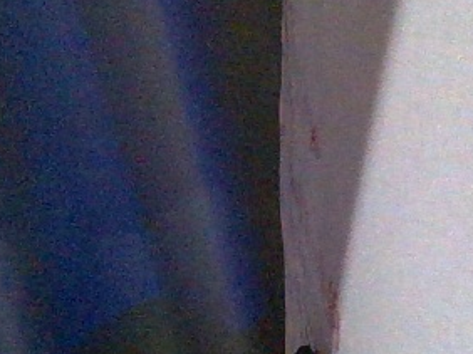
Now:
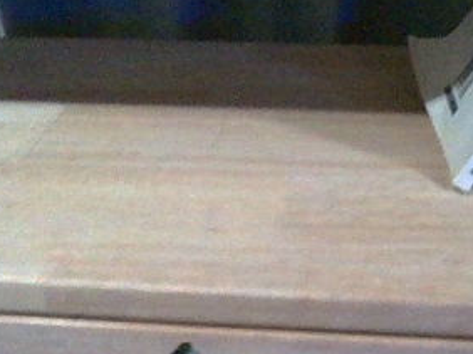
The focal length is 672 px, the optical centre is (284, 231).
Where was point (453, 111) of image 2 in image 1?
out of view
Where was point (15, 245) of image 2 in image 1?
out of view
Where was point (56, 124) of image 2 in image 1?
out of view
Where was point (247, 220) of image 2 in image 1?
out of view
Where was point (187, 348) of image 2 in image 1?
on the gripper
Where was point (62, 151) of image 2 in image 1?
out of view
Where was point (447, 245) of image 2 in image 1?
out of view
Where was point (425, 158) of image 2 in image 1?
out of view
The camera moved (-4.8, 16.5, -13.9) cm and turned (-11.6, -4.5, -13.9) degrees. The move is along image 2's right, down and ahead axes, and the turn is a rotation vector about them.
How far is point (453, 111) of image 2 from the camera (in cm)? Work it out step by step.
In image 1: out of view, so can't triangulate
Depth by eye: about 35.1 cm
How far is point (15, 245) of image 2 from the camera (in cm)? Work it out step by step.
In image 1: out of view, so can't triangulate
Depth by eye: about 27.9 cm
